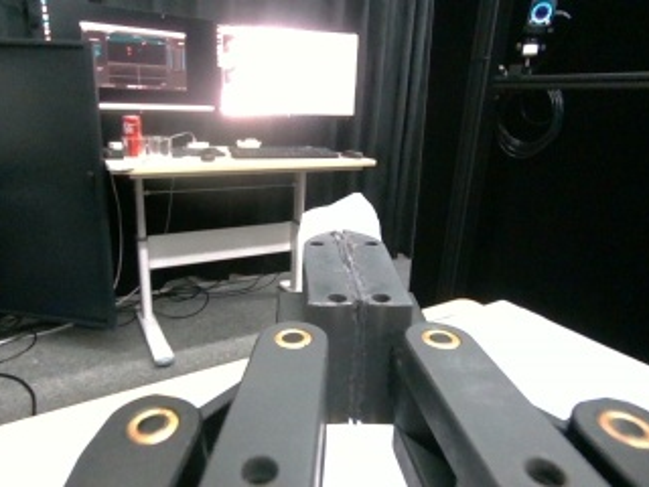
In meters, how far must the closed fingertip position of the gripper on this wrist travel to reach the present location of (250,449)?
0.067

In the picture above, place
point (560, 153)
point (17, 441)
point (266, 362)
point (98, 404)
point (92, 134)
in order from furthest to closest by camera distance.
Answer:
point (560, 153) → point (92, 134) → point (98, 404) → point (17, 441) → point (266, 362)

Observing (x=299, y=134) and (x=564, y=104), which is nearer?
(x=564, y=104)

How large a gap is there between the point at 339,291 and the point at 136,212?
1.731m

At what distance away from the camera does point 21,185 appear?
1424mm

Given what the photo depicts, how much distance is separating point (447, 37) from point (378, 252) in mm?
1569

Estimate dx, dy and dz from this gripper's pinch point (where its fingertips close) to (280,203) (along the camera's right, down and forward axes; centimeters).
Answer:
(-22.4, -20.6, 209.1)

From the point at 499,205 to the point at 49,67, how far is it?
156.2 cm

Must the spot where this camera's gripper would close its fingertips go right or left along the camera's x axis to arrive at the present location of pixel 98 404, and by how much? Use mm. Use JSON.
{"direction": "left", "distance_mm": 246}

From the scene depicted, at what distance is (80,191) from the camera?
139.4cm

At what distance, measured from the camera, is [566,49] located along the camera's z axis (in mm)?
1371

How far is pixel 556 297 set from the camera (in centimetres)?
147.9

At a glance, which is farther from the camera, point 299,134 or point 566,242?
point 299,134

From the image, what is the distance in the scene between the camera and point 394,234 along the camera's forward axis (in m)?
2.705

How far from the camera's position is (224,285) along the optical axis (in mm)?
2262

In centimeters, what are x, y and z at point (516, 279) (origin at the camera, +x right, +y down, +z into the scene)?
(67.6, 12.6, 160.4)

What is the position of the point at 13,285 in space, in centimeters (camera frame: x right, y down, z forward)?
(-117.0, 15.6, 157.2)

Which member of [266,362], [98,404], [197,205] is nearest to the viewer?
[266,362]

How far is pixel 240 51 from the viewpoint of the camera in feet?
5.585

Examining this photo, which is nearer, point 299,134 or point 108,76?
point 108,76

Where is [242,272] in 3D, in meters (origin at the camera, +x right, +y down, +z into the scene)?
(-0.444, 0.158, 2.345)

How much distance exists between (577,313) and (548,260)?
0.184 meters

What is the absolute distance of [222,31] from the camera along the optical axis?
1.650 m

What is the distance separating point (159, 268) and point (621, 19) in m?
1.973

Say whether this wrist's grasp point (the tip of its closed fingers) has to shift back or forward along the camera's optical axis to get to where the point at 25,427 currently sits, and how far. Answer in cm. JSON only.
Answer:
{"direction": "forward", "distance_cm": 30.2}

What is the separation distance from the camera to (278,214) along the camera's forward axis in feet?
7.275

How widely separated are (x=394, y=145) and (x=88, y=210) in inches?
66.08
